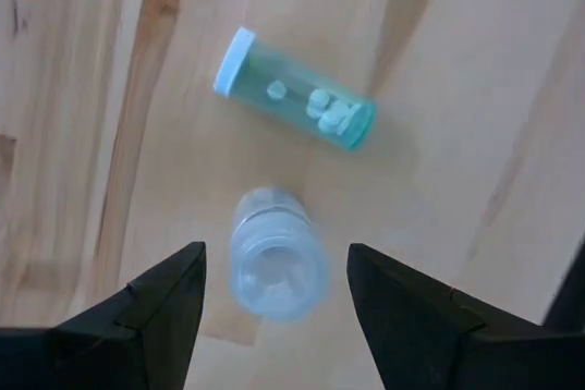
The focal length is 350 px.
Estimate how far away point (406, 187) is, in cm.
16.6
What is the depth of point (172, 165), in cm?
16.3
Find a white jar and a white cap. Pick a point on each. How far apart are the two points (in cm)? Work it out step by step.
White jar: pixel (279, 277), depth: about 11.3 cm
White cap: pixel (243, 39), depth: about 13.0 cm
Difference in the image plane: about 8.5 cm
Depth difference = 13.0 - 11.3 = 1.7 cm
Total distance = sqrt(difference in the image plane^2 + depth difference^2) = sqrt(8.5^2 + 1.7^2) = 8.7 cm
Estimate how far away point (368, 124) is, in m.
0.140
